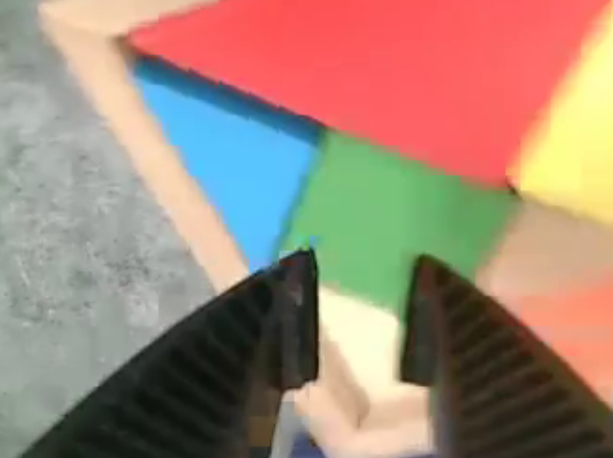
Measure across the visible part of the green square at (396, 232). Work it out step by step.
Actual size ≈ 3.6 cm
Edge pixels: (301, 200), (482, 261)
Size in pixels = sqrt((482 - 301)^2 + (261 - 200)^2) = 191 px
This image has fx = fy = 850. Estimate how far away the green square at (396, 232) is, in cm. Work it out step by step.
Depth = focal length * actual size / size in pixels = 850 * 3.6 / 191 = 16.0 cm
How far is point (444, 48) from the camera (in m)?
0.141
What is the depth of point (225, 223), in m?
0.166
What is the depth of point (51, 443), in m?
0.086
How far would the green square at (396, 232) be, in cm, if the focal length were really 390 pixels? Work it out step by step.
Depth = focal length * actual size / size in pixels = 390 * 3.6 / 191 = 7.4 cm
